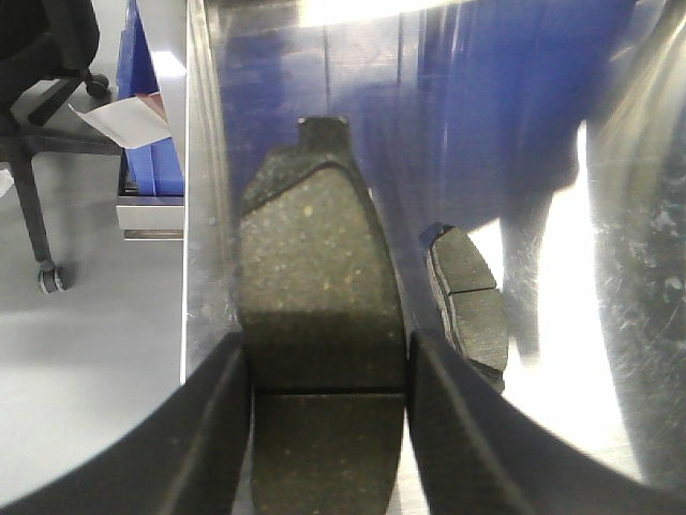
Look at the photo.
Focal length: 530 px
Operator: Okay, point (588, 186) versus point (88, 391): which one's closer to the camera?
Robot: Looking at point (588, 186) and point (88, 391), the camera sits closer to point (588, 186).
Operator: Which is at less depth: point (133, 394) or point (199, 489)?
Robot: Comparing how far point (133, 394) and point (199, 489) are from the camera, the nearer is point (199, 489).
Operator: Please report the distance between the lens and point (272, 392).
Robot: The camera's distance to point (272, 392) comes out to 11.4 cm.
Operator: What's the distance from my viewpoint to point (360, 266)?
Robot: The distance from the camera to point (360, 266) is 10.7 cm.
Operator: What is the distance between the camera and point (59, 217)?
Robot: The range from the camera to point (59, 217) is 131.4 cm.
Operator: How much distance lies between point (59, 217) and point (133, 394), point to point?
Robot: Going straight from point (59, 217) to point (133, 394) covers 49.3 cm.
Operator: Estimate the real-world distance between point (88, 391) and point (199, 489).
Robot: Point (88, 391) and point (199, 489) sit about 120.4 cm from each other.
